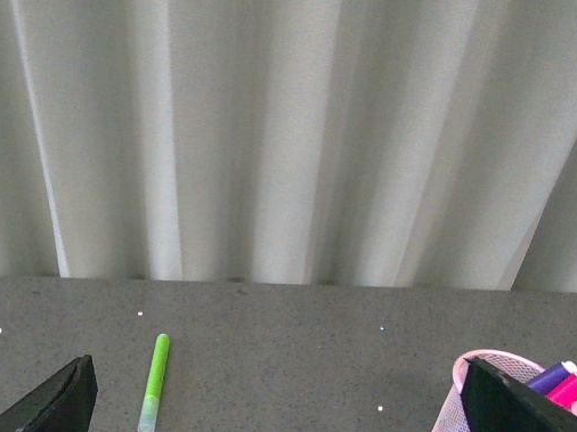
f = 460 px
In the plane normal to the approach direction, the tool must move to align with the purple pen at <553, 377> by 22.8 cm right and 16.0 cm down.
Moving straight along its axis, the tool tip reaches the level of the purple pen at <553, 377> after 17.4 cm.
